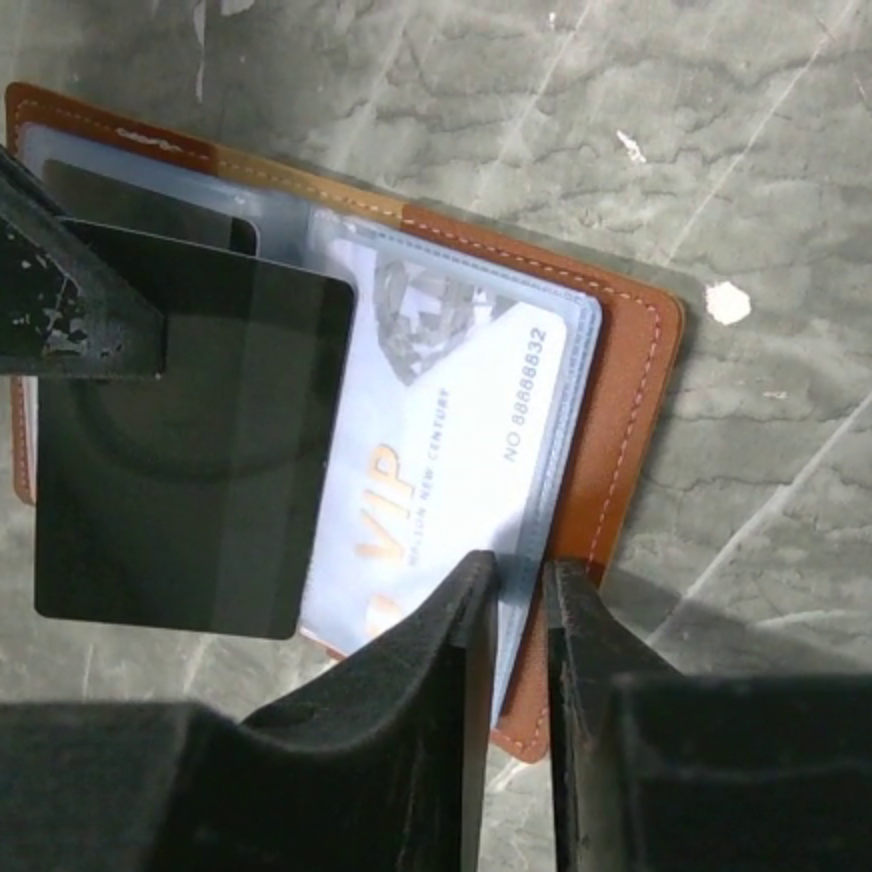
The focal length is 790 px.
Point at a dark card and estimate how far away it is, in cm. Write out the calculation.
Pixel: (181, 481)
Opposite edges: (41, 415), (325, 465)
Size in pixels = √((325 − 41)² + (465 − 415)²) = 288 px
Real size ≈ 5.5 cm
Distance = focal length × real size / size in pixels = 790 × 5.5 / 288 = 15.1 cm
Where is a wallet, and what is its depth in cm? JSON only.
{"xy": [643, 319], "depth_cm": 13.1}
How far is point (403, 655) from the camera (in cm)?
9.4
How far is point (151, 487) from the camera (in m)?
0.161
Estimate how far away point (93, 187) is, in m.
0.156
